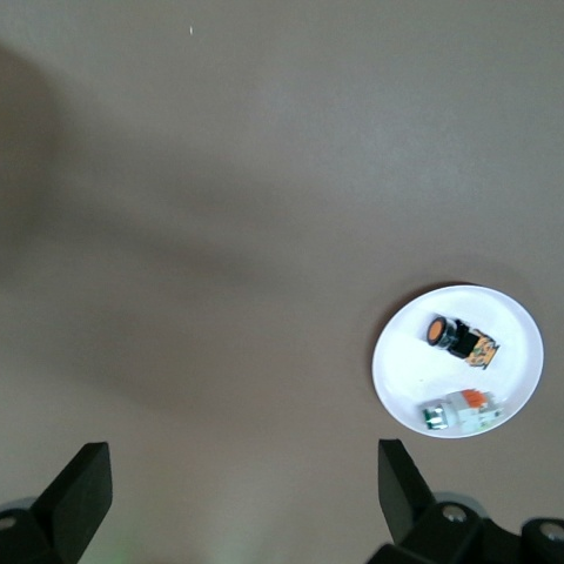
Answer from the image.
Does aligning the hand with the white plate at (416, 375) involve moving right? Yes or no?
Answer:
yes
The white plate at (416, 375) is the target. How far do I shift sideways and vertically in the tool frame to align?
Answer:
17.8 centimeters to the right, then 8.7 centimeters down
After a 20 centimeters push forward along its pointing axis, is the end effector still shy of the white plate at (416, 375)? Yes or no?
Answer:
yes
